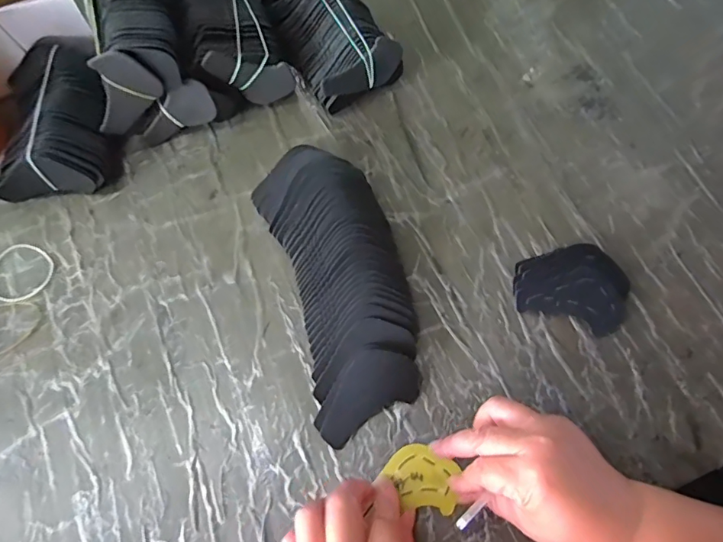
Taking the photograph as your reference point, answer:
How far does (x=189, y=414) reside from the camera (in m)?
0.395

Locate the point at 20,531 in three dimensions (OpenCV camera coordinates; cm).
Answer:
(-24.3, 18.7, 37.4)

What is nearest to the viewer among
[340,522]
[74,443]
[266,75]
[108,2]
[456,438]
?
[340,522]

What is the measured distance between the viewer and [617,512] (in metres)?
0.295

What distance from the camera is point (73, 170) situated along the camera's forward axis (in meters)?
0.452

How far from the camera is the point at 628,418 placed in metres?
0.366

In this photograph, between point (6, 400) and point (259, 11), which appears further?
point (259, 11)

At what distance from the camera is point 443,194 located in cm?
46.1

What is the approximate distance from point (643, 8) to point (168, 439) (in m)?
0.661

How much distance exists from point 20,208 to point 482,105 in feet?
1.501

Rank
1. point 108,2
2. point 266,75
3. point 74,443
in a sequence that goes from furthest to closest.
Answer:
1. point 266,75
2. point 108,2
3. point 74,443

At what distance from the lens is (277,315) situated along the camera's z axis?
1.389 feet

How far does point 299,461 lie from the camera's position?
14.80 inches

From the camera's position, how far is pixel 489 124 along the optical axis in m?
0.488

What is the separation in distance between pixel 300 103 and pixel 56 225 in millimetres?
255

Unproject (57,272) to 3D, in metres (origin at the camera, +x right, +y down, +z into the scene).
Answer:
(-0.263, 0.001, 0.451)

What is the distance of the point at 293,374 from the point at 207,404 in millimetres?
70

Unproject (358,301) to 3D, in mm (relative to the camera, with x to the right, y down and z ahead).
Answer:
(-1, 24, 390)

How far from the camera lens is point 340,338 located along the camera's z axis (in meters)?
0.385

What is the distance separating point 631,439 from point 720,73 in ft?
1.362

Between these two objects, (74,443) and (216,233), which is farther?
(216,233)

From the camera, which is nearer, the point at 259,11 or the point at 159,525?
the point at 159,525
